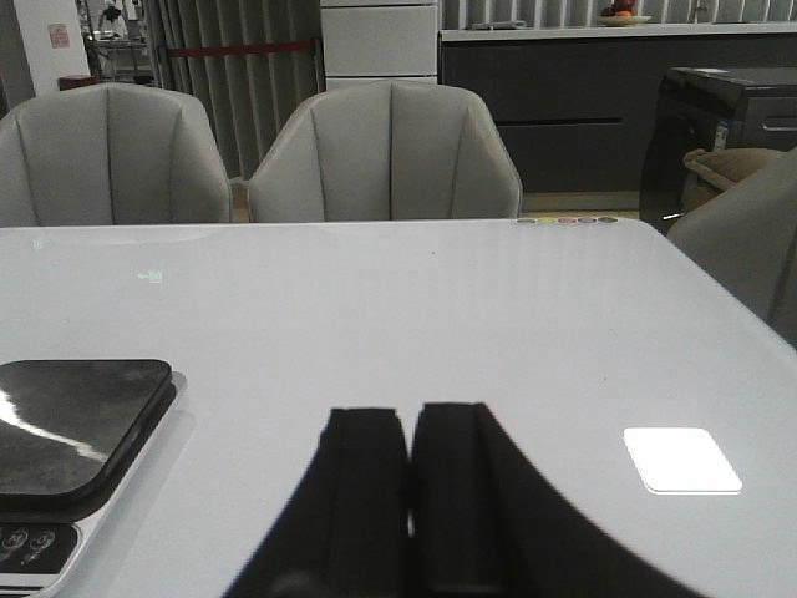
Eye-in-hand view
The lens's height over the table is 265 mm.
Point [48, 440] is 38 mm above the table.
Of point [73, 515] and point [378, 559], point [378, 559] is higher.
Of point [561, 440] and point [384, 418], point [384, 418] is higher.
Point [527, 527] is 207 mm above the table.
